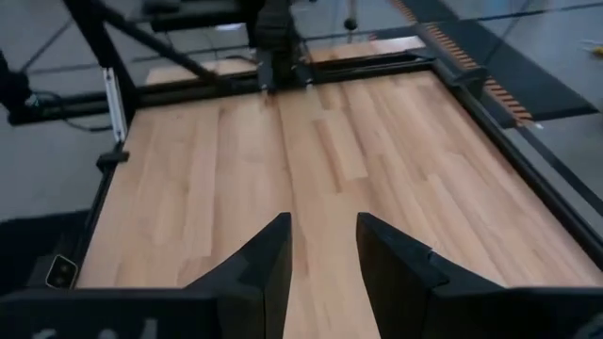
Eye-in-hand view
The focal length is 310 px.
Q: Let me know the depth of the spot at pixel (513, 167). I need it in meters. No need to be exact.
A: Roughly 0.53 m
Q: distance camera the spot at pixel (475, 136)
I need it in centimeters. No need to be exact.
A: Roughly 59 cm
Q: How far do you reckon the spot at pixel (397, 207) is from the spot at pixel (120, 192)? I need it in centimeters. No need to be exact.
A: Roughly 48 cm
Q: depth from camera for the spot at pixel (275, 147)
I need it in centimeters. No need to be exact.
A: Roughly 60 cm
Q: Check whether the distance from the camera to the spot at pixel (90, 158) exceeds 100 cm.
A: Nope
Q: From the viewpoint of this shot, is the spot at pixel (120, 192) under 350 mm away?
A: Nope
